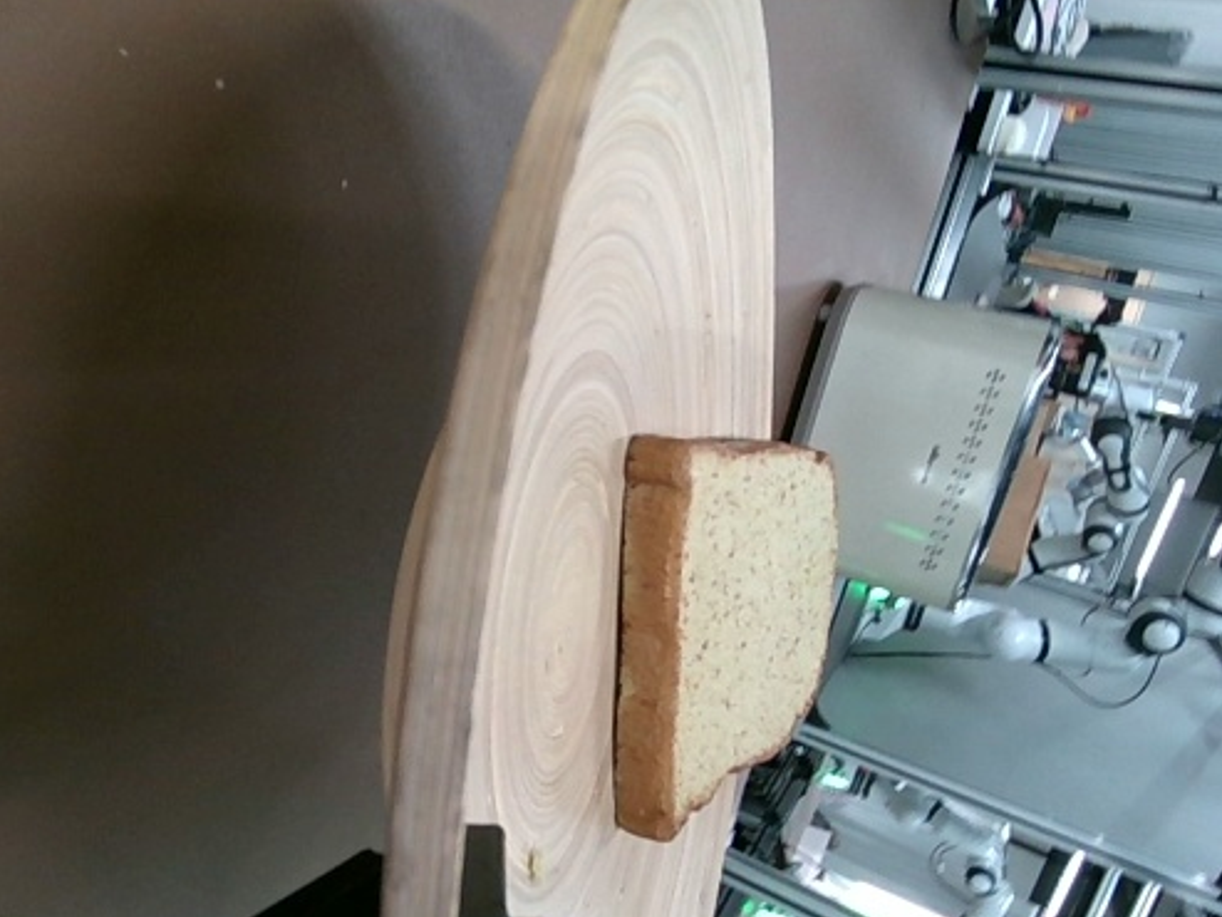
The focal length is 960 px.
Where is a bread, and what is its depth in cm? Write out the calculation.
Location: (729, 521)
Opposite edges: (719, 784), (734, 442)
Apparent size = sqrt((734 - 719)^2 + (784 - 442)^2) = 342 px
Real size ≈ 10.6 cm
Depth = focal length * real size / apparent size = 960 * 10.6 / 342 = 29.8 cm
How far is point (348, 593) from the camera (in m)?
0.299
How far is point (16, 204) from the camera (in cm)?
16.7
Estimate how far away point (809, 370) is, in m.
0.864
